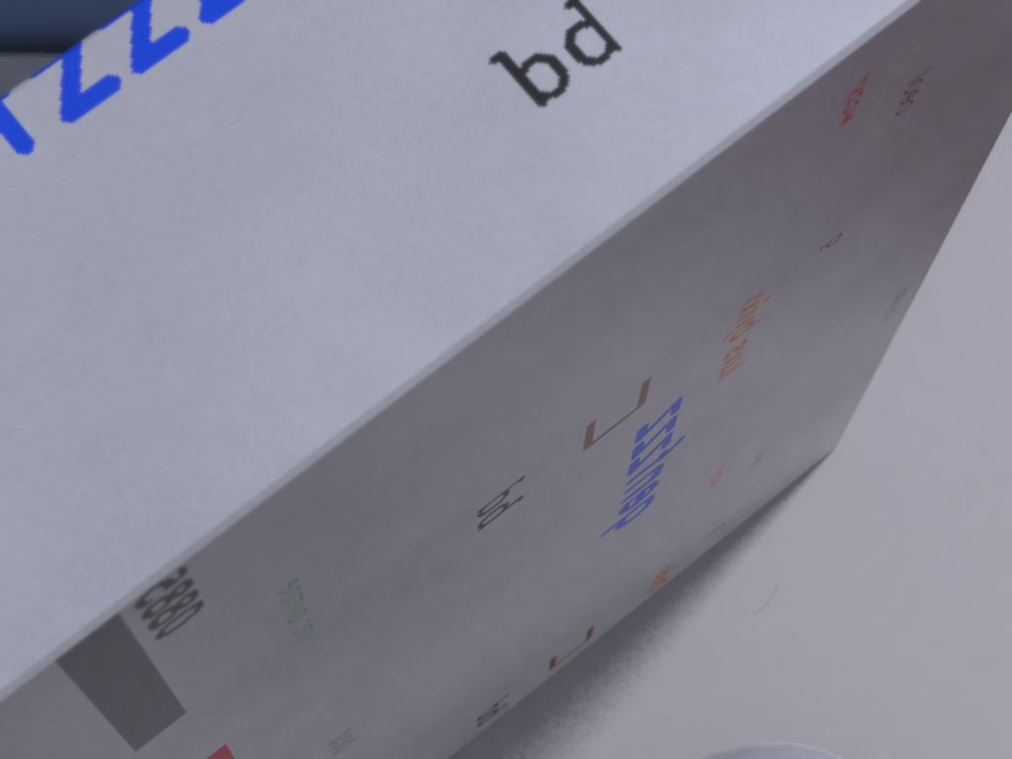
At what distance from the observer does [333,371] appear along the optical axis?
0.26m

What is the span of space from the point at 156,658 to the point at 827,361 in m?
0.19

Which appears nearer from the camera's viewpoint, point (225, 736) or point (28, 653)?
point (28, 653)

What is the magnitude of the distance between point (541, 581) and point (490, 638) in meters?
0.02

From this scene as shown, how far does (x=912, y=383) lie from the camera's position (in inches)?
21.83

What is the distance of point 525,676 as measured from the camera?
1.657 feet

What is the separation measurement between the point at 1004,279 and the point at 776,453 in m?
0.10

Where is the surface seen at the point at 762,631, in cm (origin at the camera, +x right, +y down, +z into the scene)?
(5.7, 5.6, 53.7)

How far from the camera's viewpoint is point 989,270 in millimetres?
563

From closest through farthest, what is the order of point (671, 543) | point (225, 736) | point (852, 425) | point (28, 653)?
point (28, 653), point (225, 736), point (671, 543), point (852, 425)

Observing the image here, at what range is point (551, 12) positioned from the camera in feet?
0.91

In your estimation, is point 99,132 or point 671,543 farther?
point 671,543

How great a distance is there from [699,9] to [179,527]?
84 mm

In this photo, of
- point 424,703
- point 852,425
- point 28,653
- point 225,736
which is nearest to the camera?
point 28,653

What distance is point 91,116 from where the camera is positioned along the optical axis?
0.27 m

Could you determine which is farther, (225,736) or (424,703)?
(424,703)

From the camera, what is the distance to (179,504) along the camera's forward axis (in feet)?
0.85

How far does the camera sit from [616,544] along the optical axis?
446 millimetres

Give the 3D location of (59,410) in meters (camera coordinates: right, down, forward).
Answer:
(-0.048, 0.003, 0.261)

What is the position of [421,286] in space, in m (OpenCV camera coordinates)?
(-0.009, -0.010, 0.266)

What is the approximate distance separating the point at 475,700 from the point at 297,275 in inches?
9.11

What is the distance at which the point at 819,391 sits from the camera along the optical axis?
1.527 feet

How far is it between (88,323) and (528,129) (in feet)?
0.18
